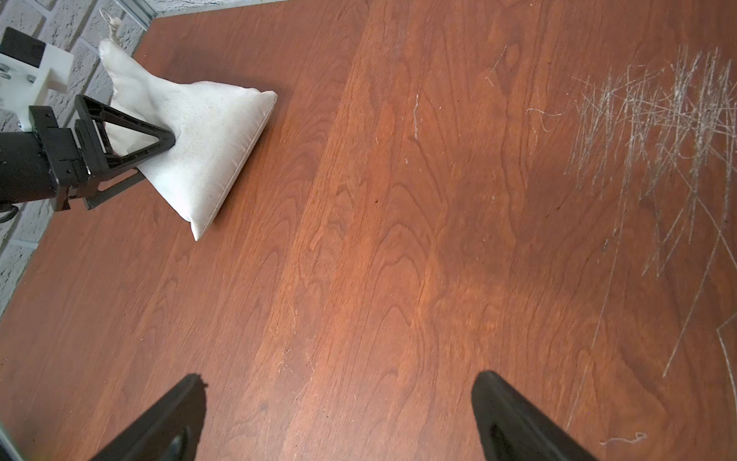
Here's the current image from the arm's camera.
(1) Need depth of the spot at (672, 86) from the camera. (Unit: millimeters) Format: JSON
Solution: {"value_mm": 258}
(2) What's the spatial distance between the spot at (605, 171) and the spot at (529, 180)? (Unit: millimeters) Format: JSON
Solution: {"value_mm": 54}
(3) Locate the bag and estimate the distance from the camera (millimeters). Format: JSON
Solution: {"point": [210, 134], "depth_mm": 305}
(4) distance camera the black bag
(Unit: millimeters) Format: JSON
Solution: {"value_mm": null}
